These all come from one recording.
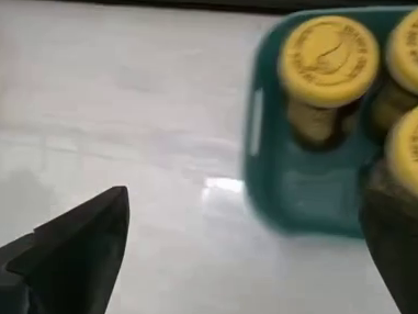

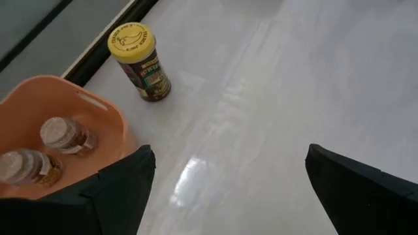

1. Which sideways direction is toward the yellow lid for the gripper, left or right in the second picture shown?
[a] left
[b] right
a
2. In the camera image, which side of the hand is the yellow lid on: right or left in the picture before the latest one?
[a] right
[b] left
a
